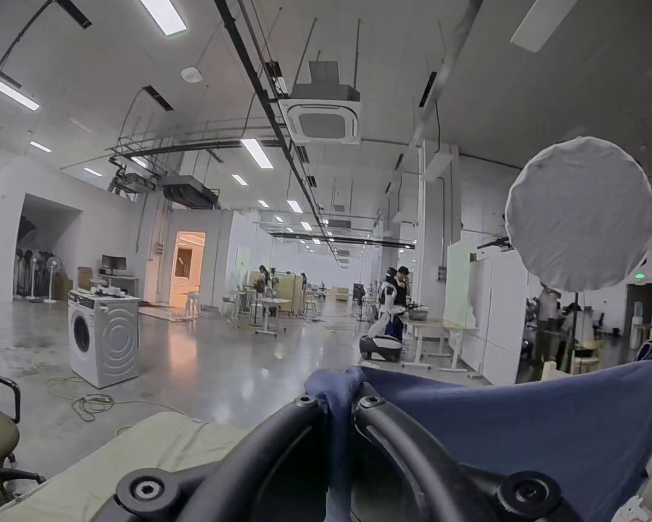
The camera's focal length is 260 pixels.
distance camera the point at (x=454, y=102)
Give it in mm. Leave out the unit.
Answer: 4413
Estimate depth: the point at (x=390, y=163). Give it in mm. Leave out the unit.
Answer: 7292
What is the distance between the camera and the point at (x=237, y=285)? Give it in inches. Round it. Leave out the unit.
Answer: 286
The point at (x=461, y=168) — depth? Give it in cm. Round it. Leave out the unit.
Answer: 648
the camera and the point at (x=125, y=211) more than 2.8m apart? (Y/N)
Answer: Y
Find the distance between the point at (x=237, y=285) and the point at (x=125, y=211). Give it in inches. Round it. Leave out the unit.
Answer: 158
